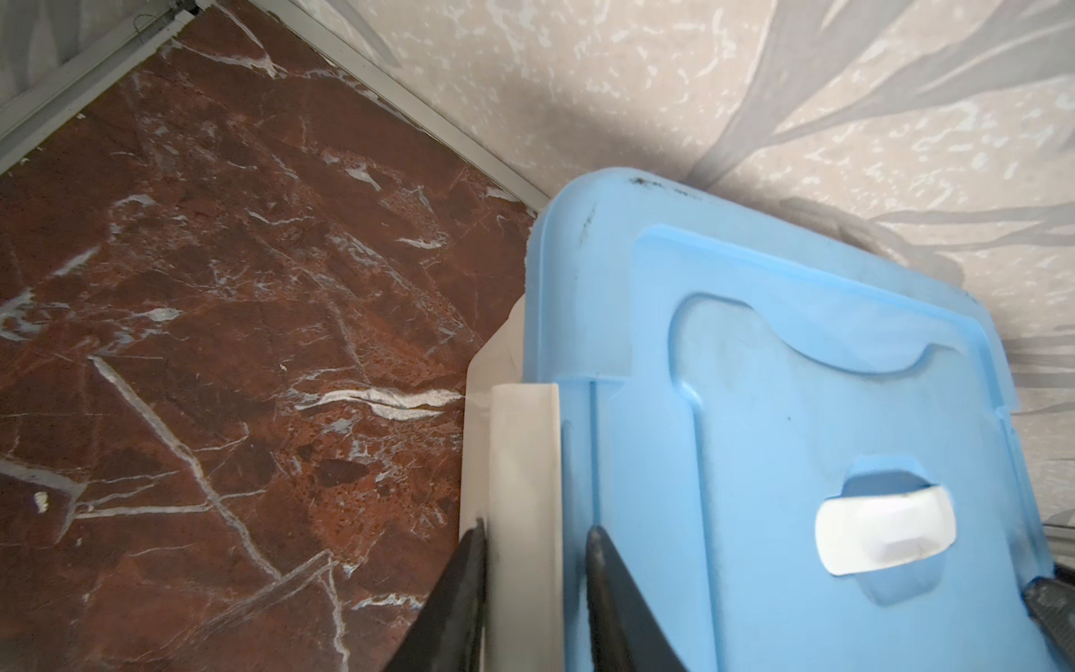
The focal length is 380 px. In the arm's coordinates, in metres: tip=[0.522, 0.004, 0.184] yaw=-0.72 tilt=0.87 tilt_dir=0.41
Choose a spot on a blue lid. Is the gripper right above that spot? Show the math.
Blue lid: pixel (774, 374)
Spot straight below the gripper: (532, 552)
Offset right in the picture ≈ 0.099 m
Offset up in the picture ≈ 0.050 m
Picture right, in the arm's axes = (cos(yaw), sin(yaw)) = (cos(-0.72), sin(-0.72)) = (0.752, -0.659)
Picture up, in the arm's axes = (-sin(yaw), cos(yaw)) = (0.659, 0.752)
Move = offset right × picture right + offset up × picture up = 0.099 × (0.752, -0.659) + 0.050 × (0.659, 0.752) = (0.107, -0.028) m
Target = tip + move = (0.522, 0.004) + (0.107, -0.028) = (0.629, -0.024) m
Length of the move = √(0.107² + (-0.028)²) = 0.111 m
Lined up (within 0.02 m)? 0.111 ≥ 0.02, so no
